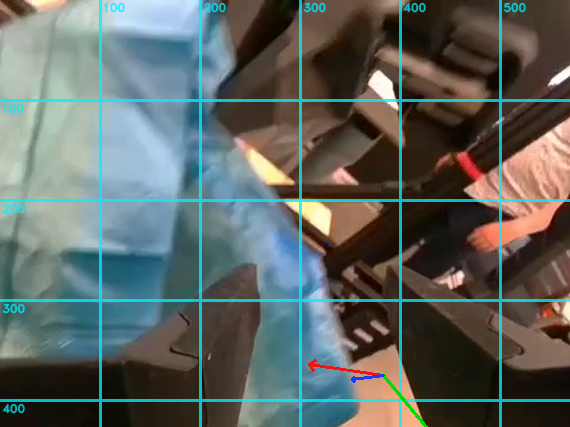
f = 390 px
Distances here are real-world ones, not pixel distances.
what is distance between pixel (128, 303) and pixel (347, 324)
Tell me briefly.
~735 millimetres
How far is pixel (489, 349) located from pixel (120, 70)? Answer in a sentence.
That's roughly 111 millimetres.
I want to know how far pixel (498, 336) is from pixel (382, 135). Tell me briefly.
939 millimetres or so.
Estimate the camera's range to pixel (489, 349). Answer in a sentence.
Its depth is about 61 millimetres.
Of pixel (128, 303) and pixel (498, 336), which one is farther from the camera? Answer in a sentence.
Pixel (128, 303) is the more distant one.
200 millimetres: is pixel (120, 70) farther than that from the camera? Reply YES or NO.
NO.
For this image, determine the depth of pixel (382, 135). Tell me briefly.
Maybe 955 millimetres.
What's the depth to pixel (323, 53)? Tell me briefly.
Estimated at 151 millimetres.
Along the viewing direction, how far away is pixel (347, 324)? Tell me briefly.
Estimated at 789 millimetres.
